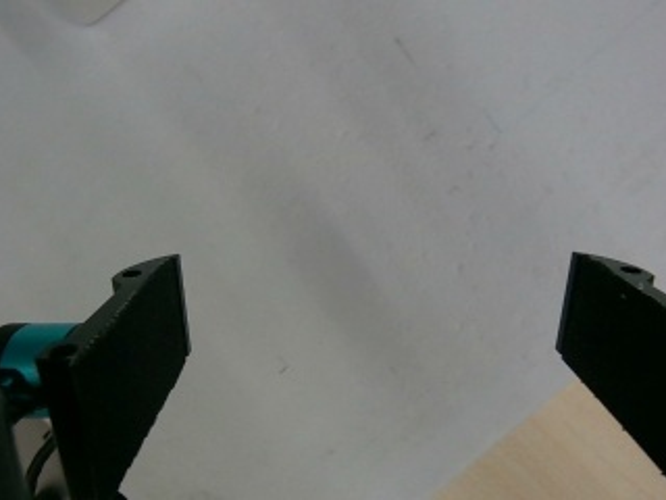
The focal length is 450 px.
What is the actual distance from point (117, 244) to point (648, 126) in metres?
0.26

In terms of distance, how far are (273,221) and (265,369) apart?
0.231 ft

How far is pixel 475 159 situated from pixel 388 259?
0.06 meters

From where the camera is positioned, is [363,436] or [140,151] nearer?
[140,151]

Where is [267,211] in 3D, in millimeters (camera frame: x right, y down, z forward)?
(-30, -18, 206)

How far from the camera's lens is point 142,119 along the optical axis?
0.20 m

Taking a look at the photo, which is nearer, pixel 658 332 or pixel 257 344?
pixel 658 332

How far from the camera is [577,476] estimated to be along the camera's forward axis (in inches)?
10.40

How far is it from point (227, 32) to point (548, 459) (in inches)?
11.10

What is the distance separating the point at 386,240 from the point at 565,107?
0.11 meters

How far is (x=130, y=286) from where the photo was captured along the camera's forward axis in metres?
0.08

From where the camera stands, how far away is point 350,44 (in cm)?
20.2

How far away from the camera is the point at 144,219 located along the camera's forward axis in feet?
0.66

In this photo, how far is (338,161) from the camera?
0.679 ft

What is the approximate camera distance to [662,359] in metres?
0.07

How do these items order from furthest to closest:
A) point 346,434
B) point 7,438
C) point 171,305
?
1. point 346,434
2. point 171,305
3. point 7,438

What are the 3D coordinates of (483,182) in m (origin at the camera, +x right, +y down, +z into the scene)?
(0.071, -0.032, 0.215)

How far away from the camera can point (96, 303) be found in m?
0.20

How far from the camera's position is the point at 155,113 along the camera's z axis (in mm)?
197

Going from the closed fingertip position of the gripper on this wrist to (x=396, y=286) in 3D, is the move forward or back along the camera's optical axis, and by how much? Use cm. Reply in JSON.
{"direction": "forward", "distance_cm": 10.4}

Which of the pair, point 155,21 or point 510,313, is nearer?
point 155,21

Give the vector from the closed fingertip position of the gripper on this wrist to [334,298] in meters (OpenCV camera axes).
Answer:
(-0.006, 0.017, 0.101)

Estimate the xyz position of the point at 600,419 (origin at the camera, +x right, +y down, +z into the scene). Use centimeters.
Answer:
(15.2, 9.6, 25.8)

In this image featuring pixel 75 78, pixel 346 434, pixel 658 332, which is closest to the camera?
pixel 658 332

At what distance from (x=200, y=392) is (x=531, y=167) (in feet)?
0.62

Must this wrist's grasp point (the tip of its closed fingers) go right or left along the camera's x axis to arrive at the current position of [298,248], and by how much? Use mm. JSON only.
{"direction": "left", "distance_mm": 23}

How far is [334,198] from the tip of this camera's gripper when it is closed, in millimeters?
101
